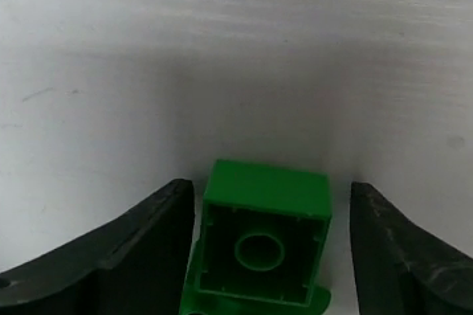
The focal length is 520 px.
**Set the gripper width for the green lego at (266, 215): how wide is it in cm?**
3.2cm

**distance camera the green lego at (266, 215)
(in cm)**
13.6cm

